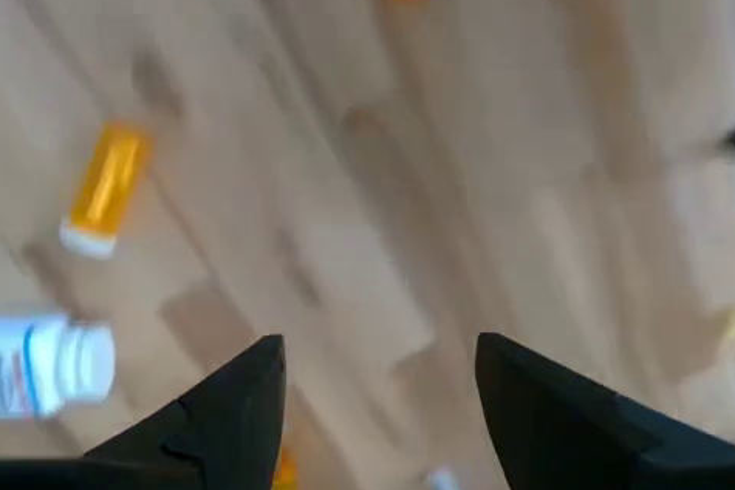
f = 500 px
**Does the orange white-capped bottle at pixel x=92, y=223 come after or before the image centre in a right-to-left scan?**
After

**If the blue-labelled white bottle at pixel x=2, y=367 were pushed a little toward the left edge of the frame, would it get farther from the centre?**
Yes

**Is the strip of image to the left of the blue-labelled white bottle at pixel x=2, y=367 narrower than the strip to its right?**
Yes

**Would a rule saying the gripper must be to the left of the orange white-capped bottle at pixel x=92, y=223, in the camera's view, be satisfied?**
No

